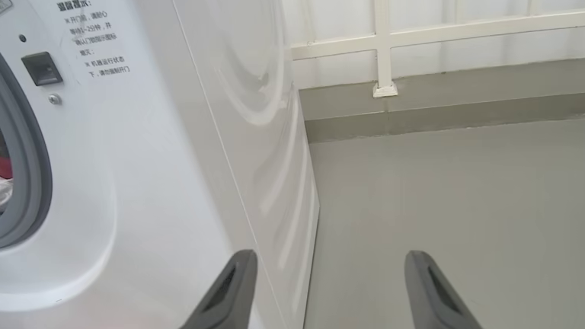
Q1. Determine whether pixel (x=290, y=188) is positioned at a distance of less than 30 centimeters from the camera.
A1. No

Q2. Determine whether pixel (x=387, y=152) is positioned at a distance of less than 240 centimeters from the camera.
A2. Yes

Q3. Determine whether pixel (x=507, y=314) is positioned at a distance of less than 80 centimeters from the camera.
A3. Yes

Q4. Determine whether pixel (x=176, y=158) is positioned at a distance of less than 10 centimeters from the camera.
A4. No

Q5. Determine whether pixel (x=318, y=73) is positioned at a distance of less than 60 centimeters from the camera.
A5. No

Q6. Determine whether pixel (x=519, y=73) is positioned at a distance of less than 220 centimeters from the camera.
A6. Yes

